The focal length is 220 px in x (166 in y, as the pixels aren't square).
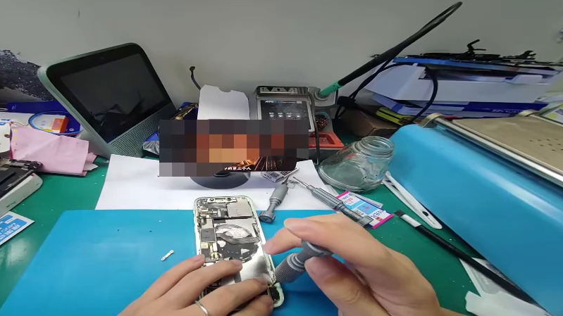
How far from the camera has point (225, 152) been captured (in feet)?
0.908

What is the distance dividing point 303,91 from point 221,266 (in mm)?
311

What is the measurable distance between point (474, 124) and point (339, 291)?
11.98 inches

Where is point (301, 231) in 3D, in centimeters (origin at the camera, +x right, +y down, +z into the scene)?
(1.0, 5.1, 12.1)

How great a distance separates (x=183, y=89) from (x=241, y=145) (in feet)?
0.774

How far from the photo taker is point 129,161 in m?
0.256

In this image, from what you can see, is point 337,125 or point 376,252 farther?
point 337,125

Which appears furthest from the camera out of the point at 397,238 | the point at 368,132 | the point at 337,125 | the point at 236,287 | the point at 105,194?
the point at 337,125

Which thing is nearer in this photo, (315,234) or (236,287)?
(315,234)

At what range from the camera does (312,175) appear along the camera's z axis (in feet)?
1.156

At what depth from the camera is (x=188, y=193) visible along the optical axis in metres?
0.261

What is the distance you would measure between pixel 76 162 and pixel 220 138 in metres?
0.200

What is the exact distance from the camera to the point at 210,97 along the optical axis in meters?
0.349

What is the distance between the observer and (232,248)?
21.2 cm

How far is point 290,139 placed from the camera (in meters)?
0.311

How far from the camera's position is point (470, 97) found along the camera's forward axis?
1.498ft

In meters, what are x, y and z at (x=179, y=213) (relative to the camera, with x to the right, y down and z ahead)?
(-0.114, 0.084, 0.231)

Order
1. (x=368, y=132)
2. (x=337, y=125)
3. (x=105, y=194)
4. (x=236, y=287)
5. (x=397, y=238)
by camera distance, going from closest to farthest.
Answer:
(x=236, y=287), (x=105, y=194), (x=397, y=238), (x=368, y=132), (x=337, y=125)

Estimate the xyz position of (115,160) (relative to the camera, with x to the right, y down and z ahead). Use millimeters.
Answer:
(-215, 0, 248)

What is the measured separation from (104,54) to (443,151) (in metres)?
0.432

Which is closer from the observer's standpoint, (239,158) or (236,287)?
(236,287)

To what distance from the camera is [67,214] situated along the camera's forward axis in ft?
0.609

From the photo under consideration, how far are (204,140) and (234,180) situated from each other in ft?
0.275
